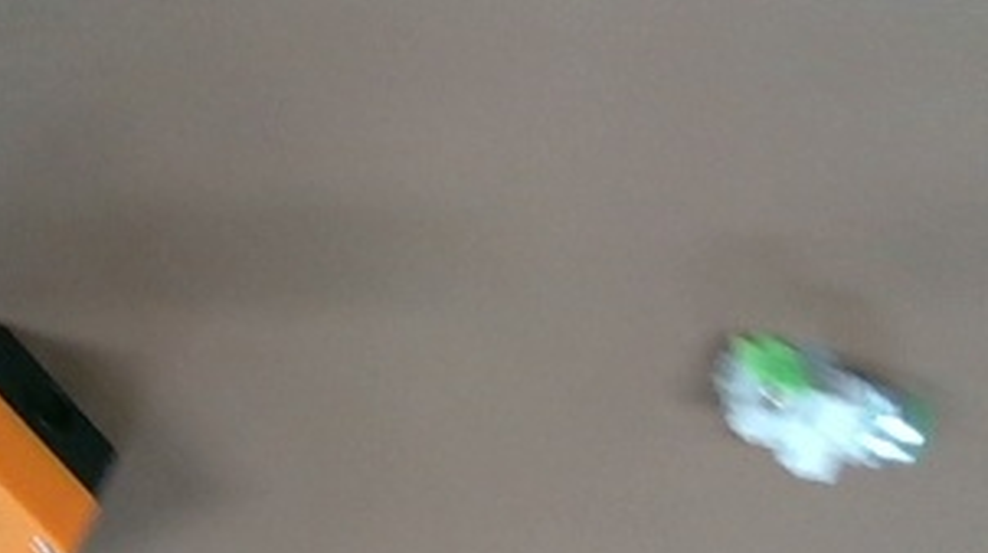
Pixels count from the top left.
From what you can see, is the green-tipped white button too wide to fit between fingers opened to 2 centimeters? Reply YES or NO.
YES
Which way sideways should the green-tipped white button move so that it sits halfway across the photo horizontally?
left
